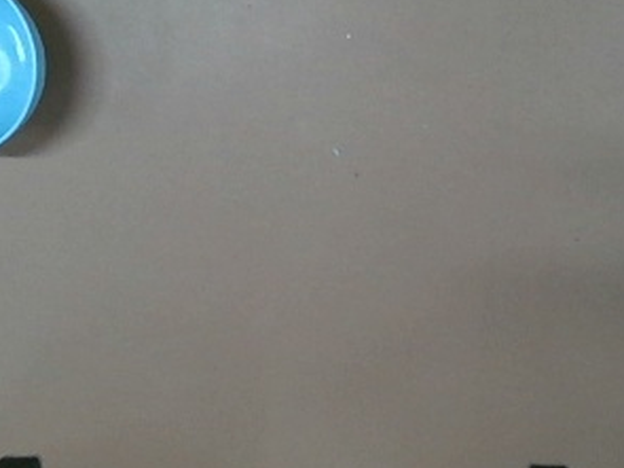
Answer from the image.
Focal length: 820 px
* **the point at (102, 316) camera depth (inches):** 26.3
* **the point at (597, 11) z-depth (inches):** 22.6
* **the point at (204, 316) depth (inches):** 25.9
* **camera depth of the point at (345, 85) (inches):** 23.9
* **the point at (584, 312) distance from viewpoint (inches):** 24.3
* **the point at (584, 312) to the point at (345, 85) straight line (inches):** 9.8
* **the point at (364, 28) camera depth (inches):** 23.5
